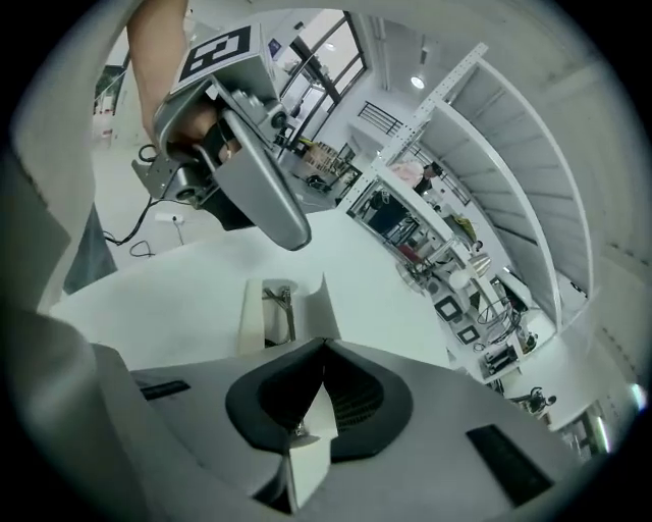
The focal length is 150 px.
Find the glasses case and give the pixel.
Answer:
(277, 312)

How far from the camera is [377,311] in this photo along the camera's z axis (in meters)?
0.30

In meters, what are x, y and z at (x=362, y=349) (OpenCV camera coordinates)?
(0.022, 0.055, 0.086)

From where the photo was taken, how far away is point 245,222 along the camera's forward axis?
126 millimetres

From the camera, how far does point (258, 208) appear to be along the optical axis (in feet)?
0.30

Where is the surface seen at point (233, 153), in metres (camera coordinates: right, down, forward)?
(-0.059, -0.069, 0.078)

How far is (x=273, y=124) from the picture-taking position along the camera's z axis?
114 millimetres

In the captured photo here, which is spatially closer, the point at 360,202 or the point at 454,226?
the point at 454,226

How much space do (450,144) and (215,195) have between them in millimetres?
1099

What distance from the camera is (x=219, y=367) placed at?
5.2cm

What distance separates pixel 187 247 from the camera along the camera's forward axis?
14.9 cm

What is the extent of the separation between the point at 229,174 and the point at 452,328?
56.20 inches

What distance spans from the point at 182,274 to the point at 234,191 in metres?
0.12

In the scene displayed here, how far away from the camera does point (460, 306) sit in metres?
0.83

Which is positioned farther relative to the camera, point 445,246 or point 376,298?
point 445,246

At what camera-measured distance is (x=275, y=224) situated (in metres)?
0.10

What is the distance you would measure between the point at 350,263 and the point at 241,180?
313mm

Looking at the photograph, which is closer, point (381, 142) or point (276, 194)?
point (276, 194)
